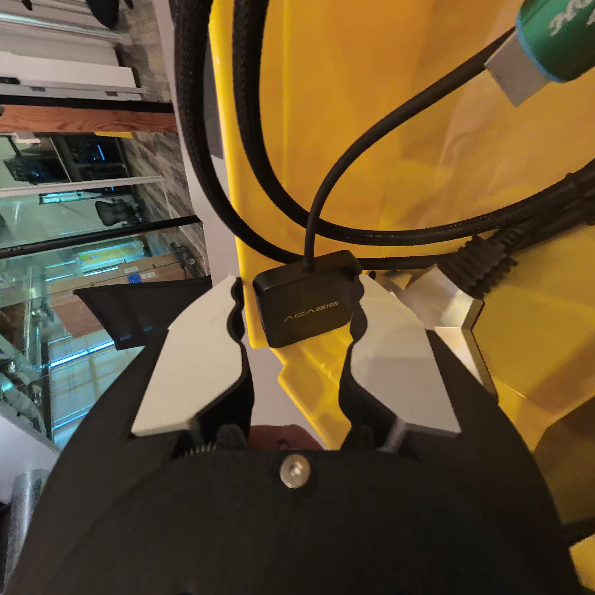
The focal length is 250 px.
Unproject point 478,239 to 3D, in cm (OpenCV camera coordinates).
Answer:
(8.1, -2.6, 11.2)

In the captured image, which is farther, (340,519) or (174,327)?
(174,327)

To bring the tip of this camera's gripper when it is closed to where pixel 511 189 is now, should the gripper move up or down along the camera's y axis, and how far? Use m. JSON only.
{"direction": "up", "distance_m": 0.038}

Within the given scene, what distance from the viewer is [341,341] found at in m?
0.168

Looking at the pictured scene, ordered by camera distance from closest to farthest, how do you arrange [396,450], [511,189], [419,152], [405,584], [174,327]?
[405,584] < [396,450] < [174,327] < [511,189] < [419,152]

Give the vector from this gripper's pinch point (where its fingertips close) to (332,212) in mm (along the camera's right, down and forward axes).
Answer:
(20, -39, 5)

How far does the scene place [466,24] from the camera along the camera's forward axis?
0.106m

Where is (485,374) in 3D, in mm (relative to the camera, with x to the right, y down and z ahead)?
(78, 32, 103)

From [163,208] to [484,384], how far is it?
4.892m

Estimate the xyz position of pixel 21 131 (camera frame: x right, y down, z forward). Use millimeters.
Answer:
(-1899, -1140, 1718)

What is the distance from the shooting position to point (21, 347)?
14.178 feet

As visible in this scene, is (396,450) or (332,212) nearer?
(396,450)

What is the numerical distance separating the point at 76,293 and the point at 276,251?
88.5 cm

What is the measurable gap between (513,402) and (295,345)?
12.7 centimetres

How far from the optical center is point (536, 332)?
0.123m

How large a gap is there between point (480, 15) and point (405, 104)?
7.6cm

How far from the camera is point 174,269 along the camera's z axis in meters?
3.402

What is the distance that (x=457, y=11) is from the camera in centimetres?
10.7

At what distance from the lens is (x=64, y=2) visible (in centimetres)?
248.2

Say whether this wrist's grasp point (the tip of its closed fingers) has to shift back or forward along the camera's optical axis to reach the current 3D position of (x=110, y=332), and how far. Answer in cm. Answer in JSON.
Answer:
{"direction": "forward", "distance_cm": 79.5}

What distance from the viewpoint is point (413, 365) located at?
75mm

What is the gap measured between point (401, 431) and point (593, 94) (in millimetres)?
132

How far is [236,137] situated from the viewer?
97 mm

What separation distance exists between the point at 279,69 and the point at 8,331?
6384mm

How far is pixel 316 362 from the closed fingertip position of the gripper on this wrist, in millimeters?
54

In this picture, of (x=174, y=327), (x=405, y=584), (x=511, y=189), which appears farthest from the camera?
(x=511, y=189)
